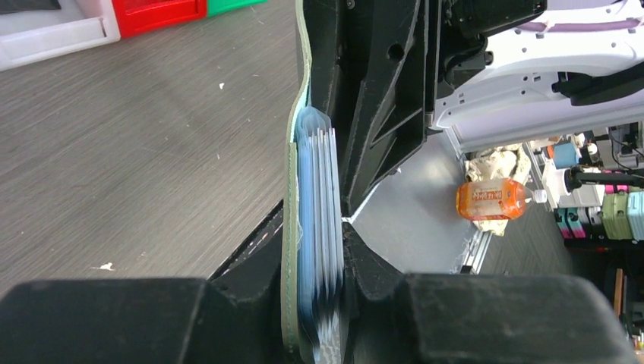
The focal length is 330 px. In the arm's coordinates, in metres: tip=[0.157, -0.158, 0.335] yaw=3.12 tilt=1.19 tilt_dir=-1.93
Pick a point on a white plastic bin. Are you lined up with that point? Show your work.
White plastic bin: pixel (43, 34)
Where the gripper would land if it went straight down: (145, 237)
Error right in the image ≈ -0.119 m
Error up in the image ≈ 0.191 m
Image right, in the arm's axes = (cos(yaw), sin(yaw)) = (cos(3.12), sin(3.12)) = (-1.000, 0.022)
Image up, in the arm's axes = (-sin(yaw), cos(yaw)) = (-0.022, -1.000)
Move = error right × image right + error up × image up = -0.119 × (-1.000, 0.022) + 0.191 × (-0.022, -1.000) = (0.115, -0.194) m
Target = tip + move = (0.157, -0.158) + (0.115, -0.194) = (0.272, -0.352) m
Distance to move = √(0.115² + (-0.194)²) = 0.226 m
Lined up (within 0.02 m)? 0.226 ≥ 0.02, so no
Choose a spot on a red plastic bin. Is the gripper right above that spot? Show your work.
Red plastic bin: pixel (143, 15)
Where the gripper would land if it went straight down: (145, 237)
Error right in the image ≈ -0.038 m
Error up in the image ≈ 0.252 m
Image right, in the arm's axes = (cos(yaw), sin(yaw)) = (cos(3.12), sin(3.12)) = (-1.000, 0.022)
Image up, in the arm's axes = (-sin(yaw), cos(yaw)) = (-0.022, -1.000)
Move = error right × image right + error up × image up = -0.038 × (-1.000, 0.022) + 0.252 × (-0.022, -1.000) = (0.032, -0.253) m
Target = tip + move = (0.157, -0.158) + (0.032, -0.253) = (0.189, -0.411) m
Distance to move = √(0.032² + (-0.253)²) = 0.255 m
Lined up (within 0.02 m)? 0.255 ≥ 0.02, so no
